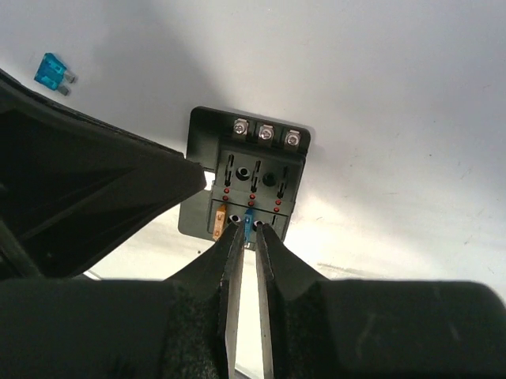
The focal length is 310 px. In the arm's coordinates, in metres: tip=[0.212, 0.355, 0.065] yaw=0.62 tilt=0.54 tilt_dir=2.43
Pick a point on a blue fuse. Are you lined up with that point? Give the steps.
Blue fuse: pixel (51, 74)
Going straight down, the gripper lands at: (254, 202)
Offset right in the image ≈ -0.124 m
Offset up in the image ≈ 0.070 m
Image right, in the arm's axes = (cos(yaw), sin(yaw)) = (cos(0.62), sin(0.62)) = (0.814, 0.581)
Image up, in the arm's axes = (-sin(yaw), cos(yaw)) = (-0.581, 0.814)
Move = offset right × image right + offset up × image up = -0.124 × (0.814, 0.581) + 0.070 × (-0.581, 0.814) = (-0.142, -0.015) m
Target = tip + move = (0.212, 0.355) + (-0.142, -0.015) = (0.070, 0.340) m
Distance to move = √((-0.142)² + (-0.015)²) = 0.143 m
Lined up (within 0.02 m)? 0.143 ≥ 0.02, so no
